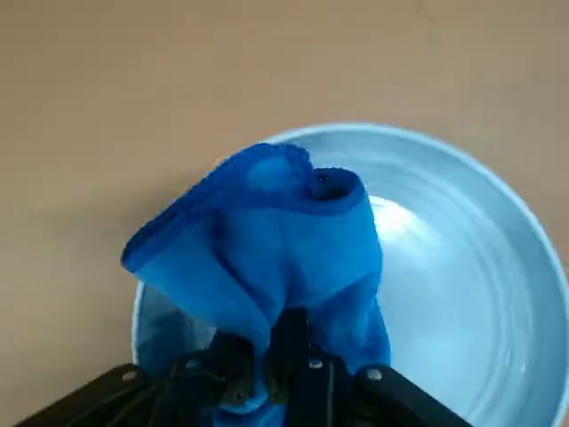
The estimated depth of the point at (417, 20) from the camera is 17 cm.
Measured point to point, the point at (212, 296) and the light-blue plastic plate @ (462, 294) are 12 cm apart.
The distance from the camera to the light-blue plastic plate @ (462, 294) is 17 cm.
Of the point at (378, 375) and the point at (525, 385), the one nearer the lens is the point at (378, 375).
